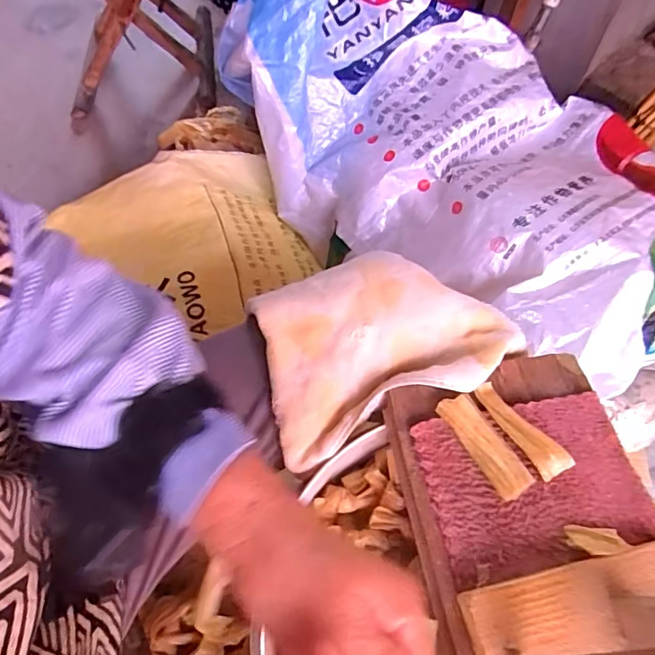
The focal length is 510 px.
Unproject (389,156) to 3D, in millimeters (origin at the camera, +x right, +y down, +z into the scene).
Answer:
(79, -222, 655)

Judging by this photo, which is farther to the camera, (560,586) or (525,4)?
(525,4)

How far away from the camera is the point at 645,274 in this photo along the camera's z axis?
543 millimetres

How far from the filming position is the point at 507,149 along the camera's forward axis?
0.694 metres

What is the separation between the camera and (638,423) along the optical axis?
2.075 ft

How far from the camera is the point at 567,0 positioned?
885 millimetres

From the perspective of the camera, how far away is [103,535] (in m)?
0.225

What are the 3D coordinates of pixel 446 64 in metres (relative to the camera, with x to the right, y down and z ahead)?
(0.157, -0.350, 0.673)

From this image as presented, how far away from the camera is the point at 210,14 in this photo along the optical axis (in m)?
1.102

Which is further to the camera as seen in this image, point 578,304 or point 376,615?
point 578,304

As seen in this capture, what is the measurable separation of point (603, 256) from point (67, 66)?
114.5 centimetres

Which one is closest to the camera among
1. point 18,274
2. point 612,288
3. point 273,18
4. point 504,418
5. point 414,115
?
point 18,274

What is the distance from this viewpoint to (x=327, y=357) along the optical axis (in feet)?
1.224

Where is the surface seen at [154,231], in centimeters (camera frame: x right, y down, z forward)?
(-23.7, -13.2, 68.0)

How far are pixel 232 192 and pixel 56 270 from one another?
0.487 meters

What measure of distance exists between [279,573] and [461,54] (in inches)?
26.75

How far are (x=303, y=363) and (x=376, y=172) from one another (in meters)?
0.381

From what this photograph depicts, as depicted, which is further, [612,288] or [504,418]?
[612,288]

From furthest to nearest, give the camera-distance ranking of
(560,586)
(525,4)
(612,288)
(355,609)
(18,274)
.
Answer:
1. (525,4)
2. (612,288)
3. (560,586)
4. (18,274)
5. (355,609)

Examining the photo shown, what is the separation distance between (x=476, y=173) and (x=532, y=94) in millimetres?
148

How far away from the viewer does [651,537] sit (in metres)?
0.340

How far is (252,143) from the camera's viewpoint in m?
0.844

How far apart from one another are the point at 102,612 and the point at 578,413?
354 millimetres
